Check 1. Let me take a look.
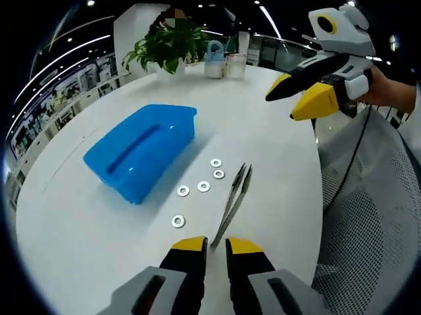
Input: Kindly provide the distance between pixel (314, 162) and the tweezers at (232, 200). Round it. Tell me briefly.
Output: It's about 18 centimeters.
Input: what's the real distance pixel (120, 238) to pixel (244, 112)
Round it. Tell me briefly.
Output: It comes to 35 centimeters.
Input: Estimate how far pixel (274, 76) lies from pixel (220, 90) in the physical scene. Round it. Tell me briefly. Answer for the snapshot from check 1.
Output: 56 centimeters or so.
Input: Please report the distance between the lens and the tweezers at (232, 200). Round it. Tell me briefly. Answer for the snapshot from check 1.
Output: Roughly 16 centimeters.
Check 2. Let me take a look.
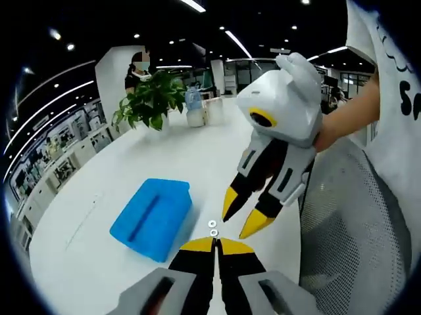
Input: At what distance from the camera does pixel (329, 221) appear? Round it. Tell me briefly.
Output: 15 centimeters.
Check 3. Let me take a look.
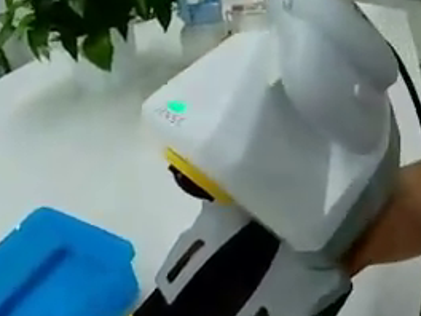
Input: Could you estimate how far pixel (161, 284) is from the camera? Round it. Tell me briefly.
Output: Roughly 16 centimeters from the viewpoint.
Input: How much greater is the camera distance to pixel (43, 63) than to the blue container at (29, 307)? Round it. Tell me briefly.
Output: That's about 70 centimeters.
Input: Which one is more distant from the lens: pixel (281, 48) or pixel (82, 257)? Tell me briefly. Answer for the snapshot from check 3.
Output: Pixel (82, 257) is further away.
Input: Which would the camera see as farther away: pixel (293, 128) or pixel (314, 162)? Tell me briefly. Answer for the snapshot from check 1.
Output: Pixel (293, 128) is further away.
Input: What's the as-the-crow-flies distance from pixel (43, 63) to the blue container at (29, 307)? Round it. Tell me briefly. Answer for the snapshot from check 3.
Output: Around 90 centimeters, point to point.
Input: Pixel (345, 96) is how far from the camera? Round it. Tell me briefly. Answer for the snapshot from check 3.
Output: 8 centimeters from the camera.
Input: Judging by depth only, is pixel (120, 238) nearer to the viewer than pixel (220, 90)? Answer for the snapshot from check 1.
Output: yes
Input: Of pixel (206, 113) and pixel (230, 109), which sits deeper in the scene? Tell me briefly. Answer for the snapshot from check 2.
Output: Pixel (230, 109) lies farther out.
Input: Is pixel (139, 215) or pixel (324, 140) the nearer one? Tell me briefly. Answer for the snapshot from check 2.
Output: Pixel (324, 140) is nearer the lens.
